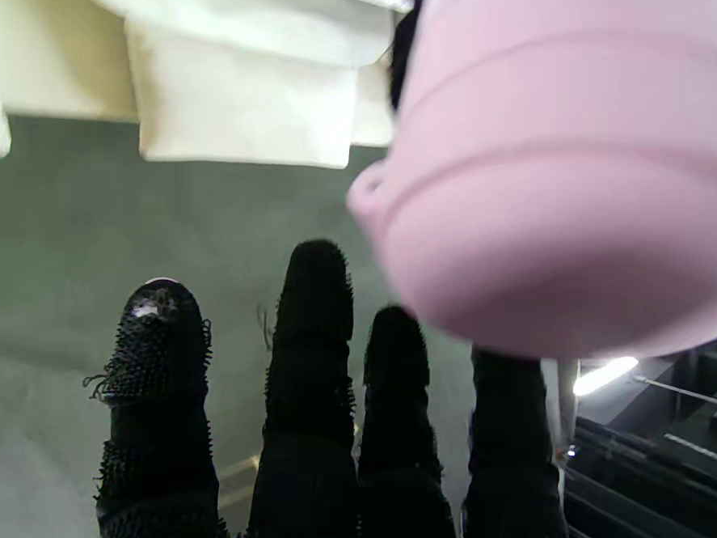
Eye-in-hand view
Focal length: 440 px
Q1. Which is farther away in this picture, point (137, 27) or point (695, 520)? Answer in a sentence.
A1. That would be point (695, 520).

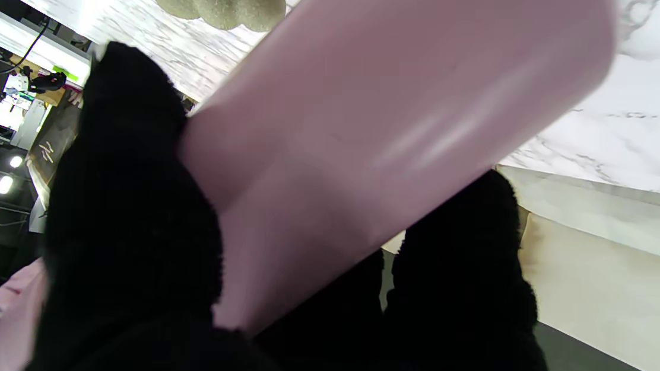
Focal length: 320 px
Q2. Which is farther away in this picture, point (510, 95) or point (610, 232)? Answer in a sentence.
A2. That would be point (610, 232).

